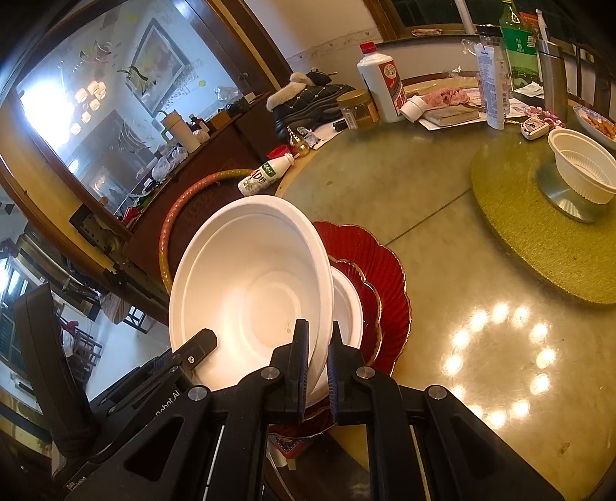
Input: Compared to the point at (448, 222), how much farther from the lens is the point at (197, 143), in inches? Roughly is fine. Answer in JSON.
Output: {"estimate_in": 30}
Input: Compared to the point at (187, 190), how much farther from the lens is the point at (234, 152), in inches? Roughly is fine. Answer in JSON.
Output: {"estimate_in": 7}
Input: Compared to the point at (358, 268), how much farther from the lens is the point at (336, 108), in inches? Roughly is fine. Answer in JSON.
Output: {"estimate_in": 13}
